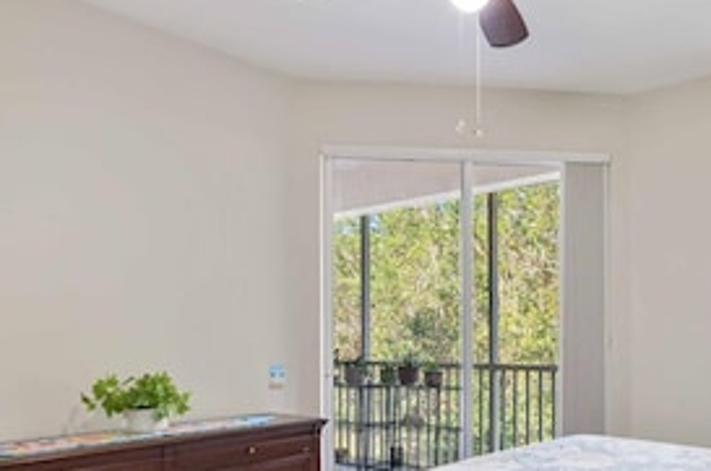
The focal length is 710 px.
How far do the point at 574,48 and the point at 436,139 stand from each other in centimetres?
98

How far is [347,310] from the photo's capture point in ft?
13.9

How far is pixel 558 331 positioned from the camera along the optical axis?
404 centimetres

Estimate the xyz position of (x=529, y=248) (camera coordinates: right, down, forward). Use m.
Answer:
(1.04, 0.07, 4.13)

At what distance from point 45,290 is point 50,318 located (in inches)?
4.6

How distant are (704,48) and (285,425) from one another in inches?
107

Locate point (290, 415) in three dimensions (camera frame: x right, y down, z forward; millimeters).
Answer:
(-311, 945, 3834)

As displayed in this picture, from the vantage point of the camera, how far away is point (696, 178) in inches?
146

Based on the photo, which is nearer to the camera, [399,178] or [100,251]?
[100,251]

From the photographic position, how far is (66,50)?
3.50m

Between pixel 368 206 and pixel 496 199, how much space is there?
742 mm

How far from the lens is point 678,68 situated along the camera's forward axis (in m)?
3.65

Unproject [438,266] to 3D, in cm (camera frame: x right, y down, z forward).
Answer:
(50, 18, 418)

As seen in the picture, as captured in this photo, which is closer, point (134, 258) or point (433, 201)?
point (134, 258)

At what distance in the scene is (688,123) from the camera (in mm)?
3781

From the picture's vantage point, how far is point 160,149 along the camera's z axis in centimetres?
373

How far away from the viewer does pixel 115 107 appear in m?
3.62

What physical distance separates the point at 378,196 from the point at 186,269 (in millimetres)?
1158

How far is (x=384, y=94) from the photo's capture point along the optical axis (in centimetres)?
423

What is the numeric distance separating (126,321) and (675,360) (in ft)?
9.10
